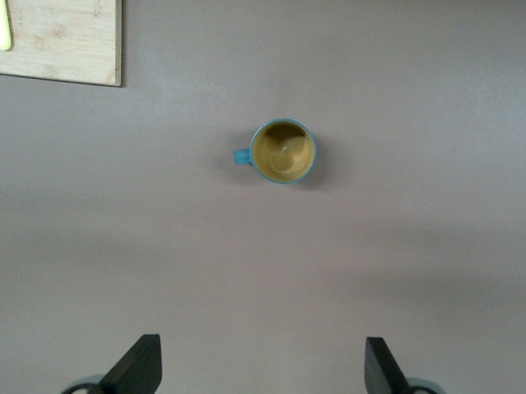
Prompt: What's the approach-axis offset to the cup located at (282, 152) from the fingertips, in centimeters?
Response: 38 cm along the approach axis.

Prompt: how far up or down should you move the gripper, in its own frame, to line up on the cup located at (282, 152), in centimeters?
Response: It's 11 cm up.

